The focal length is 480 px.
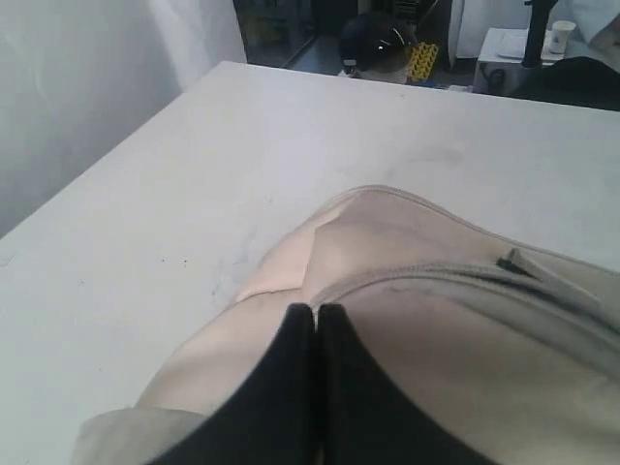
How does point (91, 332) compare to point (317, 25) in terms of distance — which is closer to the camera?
point (91, 332)

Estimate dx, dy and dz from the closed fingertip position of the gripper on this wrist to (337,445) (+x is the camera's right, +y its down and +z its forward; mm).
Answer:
(2, -1, -56)

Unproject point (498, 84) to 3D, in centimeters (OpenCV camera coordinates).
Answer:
(77.8, -51.8, 196.9)

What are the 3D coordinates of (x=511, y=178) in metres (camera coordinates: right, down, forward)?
(0.213, -0.034, 0.504)

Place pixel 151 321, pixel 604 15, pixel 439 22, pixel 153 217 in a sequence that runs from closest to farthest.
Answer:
pixel 151 321, pixel 153 217, pixel 604 15, pixel 439 22

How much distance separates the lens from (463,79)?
7.481ft

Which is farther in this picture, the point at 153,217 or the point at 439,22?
the point at 439,22

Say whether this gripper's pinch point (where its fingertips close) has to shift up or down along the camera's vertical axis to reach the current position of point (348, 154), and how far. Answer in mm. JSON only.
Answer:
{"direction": "up", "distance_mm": 102}

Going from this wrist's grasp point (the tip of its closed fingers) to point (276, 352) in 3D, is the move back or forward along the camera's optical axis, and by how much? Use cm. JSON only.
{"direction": "back", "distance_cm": 2.8}

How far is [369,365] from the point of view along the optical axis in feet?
0.28

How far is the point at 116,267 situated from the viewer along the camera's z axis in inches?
19.37

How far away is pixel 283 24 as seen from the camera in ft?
9.69

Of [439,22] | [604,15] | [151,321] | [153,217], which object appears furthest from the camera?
[439,22]

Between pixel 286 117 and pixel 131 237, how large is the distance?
27.9 centimetres

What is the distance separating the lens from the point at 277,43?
3.01 m

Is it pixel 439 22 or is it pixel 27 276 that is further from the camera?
pixel 439 22

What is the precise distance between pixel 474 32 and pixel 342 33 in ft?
2.53

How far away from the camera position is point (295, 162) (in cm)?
59.1

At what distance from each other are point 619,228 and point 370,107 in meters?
0.34

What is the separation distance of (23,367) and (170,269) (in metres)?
0.14

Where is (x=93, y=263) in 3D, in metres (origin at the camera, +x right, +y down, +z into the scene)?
(-0.225, 0.055, 0.503)

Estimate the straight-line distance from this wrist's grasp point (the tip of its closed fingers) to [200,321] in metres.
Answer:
0.32

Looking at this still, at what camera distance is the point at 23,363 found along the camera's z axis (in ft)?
1.36

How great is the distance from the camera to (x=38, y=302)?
0.47m

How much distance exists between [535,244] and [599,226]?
0.204ft

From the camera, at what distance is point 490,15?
87.07 inches

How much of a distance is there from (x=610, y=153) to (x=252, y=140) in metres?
0.42
